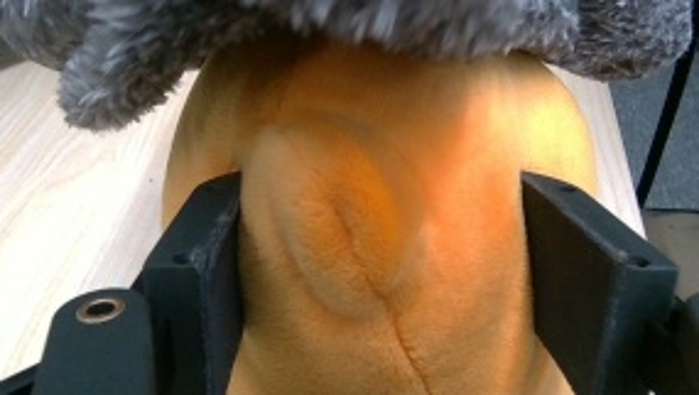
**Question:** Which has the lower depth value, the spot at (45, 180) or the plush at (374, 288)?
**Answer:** plush at (374, 288)

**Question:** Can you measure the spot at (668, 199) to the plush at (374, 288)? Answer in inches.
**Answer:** 42.2

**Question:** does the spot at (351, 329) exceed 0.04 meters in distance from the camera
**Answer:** yes

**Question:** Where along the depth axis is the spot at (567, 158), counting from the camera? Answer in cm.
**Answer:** 10.5

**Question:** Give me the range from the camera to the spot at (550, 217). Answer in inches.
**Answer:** 3.4

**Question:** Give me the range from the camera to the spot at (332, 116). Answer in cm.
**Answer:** 8.4

